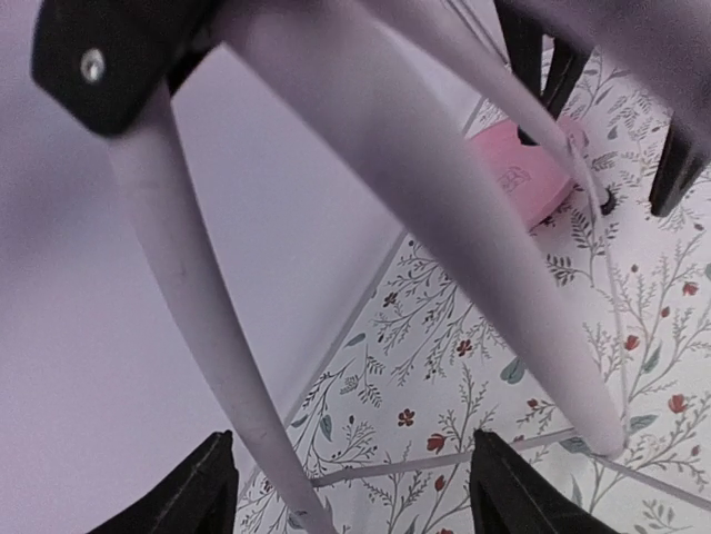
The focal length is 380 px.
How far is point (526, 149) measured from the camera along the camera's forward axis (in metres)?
0.39

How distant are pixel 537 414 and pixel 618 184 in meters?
0.21

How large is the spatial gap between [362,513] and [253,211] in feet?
1.02

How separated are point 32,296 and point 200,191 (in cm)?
20.6

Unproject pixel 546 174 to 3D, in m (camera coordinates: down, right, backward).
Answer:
(-0.088, 0.195, -0.340)

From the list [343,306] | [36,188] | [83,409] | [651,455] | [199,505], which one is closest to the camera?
[199,505]

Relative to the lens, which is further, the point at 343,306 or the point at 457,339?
the point at 343,306

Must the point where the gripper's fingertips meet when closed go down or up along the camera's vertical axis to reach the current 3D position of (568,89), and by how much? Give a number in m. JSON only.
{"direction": "up", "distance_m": 0.143}

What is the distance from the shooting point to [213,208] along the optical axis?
0.38 m

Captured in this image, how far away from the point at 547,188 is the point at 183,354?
1.311 ft

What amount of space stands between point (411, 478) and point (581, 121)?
0.40 meters

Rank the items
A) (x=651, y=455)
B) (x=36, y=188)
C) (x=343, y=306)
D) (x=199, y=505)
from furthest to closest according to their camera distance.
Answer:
(x=343, y=306)
(x=36, y=188)
(x=651, y=455)
(x=199, y=505)

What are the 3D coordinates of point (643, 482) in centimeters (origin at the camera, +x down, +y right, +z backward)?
(11.7, 15.5, -13.6)

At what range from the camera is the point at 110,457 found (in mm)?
309

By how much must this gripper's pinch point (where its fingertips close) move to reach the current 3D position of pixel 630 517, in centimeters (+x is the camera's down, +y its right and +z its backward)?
(8.2, 14.5, -3.5)

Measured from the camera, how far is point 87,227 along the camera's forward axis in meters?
0.30

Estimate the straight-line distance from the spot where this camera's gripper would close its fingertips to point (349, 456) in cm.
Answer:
23.7

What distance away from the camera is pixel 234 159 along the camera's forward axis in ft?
1.27

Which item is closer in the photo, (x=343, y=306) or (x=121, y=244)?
(x=121, y=244)

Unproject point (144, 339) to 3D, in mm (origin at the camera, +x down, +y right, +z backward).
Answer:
(78, -208, -337)

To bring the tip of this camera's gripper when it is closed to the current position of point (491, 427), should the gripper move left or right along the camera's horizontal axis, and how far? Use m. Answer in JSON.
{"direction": "right", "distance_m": 0.095}

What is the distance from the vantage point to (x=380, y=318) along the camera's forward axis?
1.307ft

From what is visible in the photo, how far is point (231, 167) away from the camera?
15.13 inches

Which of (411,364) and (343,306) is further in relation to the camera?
(343,306)

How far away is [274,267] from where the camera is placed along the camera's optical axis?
0.41 m

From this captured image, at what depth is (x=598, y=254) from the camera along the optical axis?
0.25 meters

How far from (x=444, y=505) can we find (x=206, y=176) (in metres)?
0.37
